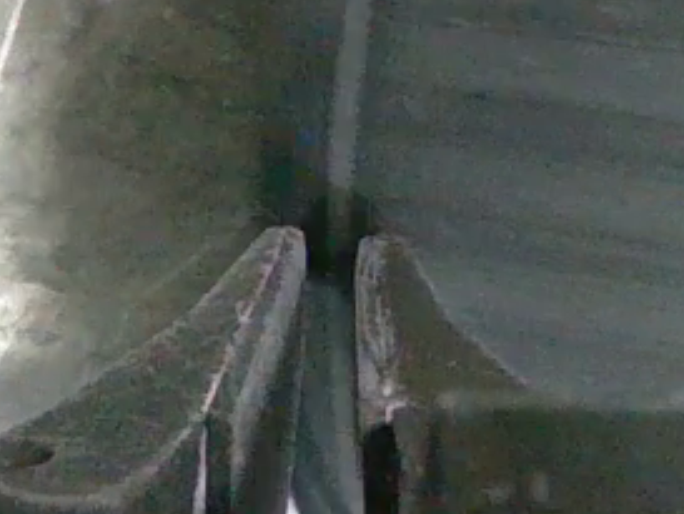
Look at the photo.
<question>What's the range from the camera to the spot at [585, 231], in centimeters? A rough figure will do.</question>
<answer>15</answer>
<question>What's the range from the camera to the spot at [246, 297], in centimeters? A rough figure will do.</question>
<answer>12</answer>
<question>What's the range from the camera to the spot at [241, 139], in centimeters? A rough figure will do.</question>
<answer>24</answer>
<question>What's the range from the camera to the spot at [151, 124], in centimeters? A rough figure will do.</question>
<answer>21</answer>
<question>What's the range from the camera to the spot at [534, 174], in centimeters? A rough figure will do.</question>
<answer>15</answer>
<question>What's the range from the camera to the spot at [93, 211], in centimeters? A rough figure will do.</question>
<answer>21</answer>
